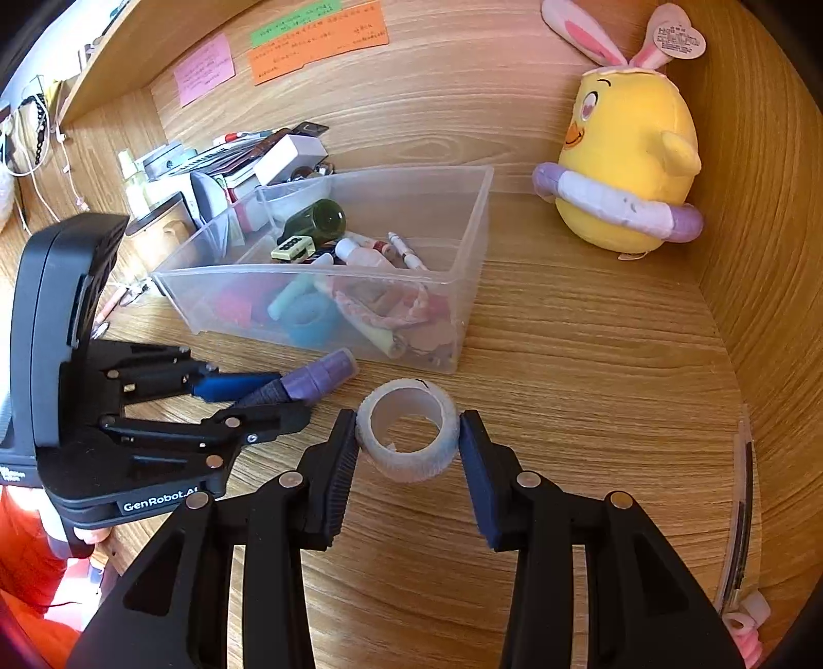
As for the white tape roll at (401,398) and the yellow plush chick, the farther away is the yellow plush chick.
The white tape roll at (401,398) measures 3.6 centimetres across.
